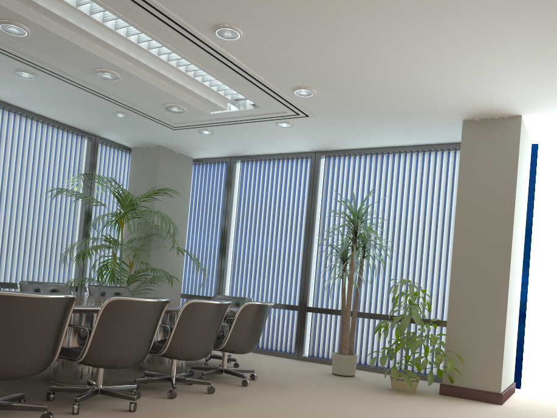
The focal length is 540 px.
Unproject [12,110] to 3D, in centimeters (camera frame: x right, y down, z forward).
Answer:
(-341, -124, 706)

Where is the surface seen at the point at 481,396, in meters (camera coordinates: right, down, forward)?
(2.14, 1.97, 5.45)

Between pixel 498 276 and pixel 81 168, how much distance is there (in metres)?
5.93

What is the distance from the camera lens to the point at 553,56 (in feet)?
14.6

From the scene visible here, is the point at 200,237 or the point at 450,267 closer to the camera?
the point at 450,267

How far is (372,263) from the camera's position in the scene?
7.33 metres

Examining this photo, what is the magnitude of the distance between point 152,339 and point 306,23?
107 inches

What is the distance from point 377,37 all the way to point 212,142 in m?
3.98

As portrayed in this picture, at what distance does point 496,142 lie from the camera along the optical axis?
5.89 m

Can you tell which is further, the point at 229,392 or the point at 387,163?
the point at 387,163

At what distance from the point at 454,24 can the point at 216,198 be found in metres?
5.49

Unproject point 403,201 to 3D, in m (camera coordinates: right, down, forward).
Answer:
(1.69, -0.10, 7.30)

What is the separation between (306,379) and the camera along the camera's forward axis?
19.4 ft

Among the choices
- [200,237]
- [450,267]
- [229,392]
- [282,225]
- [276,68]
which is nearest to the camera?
[229,392]

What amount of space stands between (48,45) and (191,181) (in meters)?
4.70

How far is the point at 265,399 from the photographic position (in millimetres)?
4649

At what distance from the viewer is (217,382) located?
17.3 feet

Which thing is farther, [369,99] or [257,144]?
[257,144]

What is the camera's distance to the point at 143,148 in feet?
28.2

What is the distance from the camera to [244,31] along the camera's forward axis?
14.8ft

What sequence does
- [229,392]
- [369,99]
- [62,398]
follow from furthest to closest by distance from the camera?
[369,99] → [229,392] → [62,398]

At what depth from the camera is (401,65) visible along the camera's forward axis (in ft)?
16.0

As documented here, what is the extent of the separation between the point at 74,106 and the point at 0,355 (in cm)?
445
